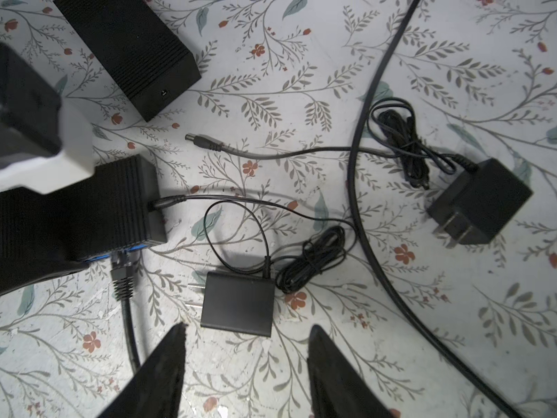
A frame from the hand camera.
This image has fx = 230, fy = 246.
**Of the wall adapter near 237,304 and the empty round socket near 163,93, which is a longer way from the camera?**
The empty round socket

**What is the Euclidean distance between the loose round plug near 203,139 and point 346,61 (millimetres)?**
152 mm

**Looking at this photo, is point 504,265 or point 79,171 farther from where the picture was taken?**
Point 504,265

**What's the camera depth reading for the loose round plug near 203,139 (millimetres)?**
195 mm

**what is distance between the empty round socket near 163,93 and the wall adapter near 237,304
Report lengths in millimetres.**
180 mm

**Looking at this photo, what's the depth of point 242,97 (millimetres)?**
215 mm

